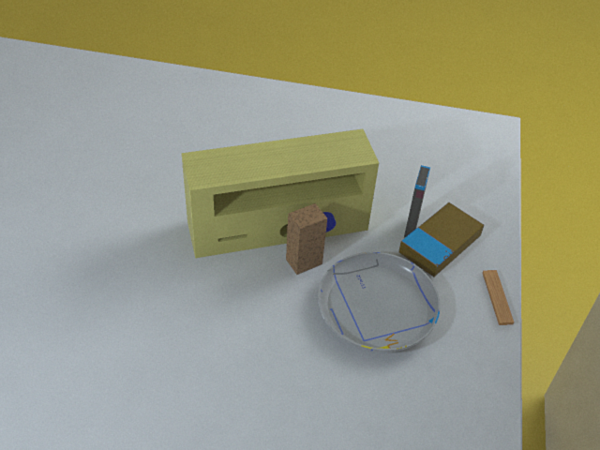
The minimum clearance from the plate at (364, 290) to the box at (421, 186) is 4.5 cm.
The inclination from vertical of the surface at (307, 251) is 0°.
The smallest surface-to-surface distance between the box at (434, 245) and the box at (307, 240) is 9.2 cm.
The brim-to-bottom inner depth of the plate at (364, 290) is 1.3 cm.
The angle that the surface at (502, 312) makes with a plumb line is 89°.
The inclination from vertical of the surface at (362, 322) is 90°.
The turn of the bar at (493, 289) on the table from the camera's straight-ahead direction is 8°.
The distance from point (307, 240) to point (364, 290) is 8.7 cm.
